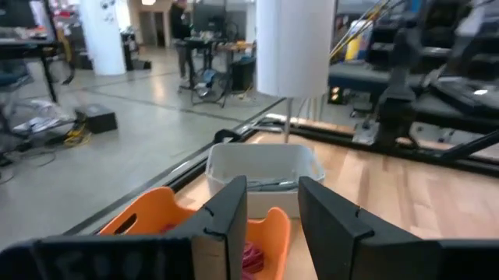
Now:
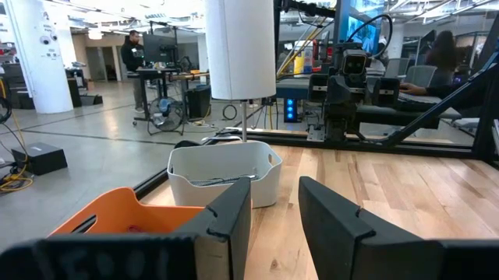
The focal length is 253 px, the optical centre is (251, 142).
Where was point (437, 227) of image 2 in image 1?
out of view
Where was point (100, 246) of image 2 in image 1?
on the gripper
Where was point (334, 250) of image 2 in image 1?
on the gripper
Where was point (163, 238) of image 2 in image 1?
on the gripper
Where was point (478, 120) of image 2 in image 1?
out of view
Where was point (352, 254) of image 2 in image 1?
on the gripper
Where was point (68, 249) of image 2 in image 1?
on the gripper
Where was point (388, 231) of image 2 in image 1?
on the gripper
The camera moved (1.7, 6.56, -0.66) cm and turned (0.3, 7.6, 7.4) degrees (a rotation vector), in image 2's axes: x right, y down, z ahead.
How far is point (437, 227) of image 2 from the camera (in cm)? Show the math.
Same point in image 1: out of view, so can't triangulate
Depth by eye ~ 38.8 cm
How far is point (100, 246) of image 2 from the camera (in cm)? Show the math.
Same point in image 1: it moves with the camera, so can't triangulate
Depth by eye ~ 3.5 cm
